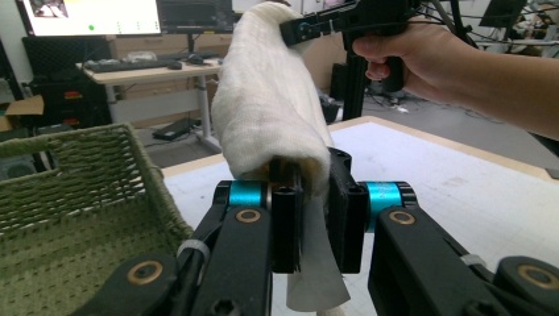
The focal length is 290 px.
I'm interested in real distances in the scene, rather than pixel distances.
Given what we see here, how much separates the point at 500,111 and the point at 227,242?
314 mm

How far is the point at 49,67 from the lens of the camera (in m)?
2.363

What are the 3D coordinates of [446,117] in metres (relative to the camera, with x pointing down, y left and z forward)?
(-0.431, -1.775, 3.035)

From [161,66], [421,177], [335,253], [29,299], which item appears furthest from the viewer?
[161,66]

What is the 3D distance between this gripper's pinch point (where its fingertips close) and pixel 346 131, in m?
0.627

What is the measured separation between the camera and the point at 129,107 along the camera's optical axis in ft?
5.827

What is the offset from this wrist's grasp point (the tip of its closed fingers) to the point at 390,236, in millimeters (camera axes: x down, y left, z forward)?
(10, -15, -50)

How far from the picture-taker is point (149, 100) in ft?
6.041

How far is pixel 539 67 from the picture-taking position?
0.808 feet

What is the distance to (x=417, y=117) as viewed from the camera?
9.879ft

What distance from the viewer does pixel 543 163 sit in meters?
2.078

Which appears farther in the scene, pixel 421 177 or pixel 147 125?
pixel 147 125

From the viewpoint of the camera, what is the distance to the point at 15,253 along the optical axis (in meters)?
0.325

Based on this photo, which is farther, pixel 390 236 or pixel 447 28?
pixel 447 28

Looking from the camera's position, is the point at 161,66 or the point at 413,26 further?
the point at 161,66

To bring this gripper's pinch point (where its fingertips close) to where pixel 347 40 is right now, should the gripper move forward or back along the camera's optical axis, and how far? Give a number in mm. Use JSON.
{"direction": "forward", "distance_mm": 189}

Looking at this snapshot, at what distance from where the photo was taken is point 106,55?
1.751 m

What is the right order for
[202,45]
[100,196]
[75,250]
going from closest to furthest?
[75,250]
[100,196]
[202,45]

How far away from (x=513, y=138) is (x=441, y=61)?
9.704 ft

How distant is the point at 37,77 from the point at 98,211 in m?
2.707

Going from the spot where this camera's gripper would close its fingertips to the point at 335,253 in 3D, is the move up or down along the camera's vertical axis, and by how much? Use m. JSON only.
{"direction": "down", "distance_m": 0.021}

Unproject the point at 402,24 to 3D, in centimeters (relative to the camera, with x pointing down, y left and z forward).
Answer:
(-13.1, -12.0, 27.7)

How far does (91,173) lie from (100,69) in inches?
51.99

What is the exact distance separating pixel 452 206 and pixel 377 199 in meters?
0.425

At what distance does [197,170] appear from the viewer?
520 millimetres

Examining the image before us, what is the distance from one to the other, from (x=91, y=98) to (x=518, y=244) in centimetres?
276.3

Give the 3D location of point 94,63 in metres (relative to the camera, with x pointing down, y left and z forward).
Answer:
(-0.495, 0.971, 1.487)
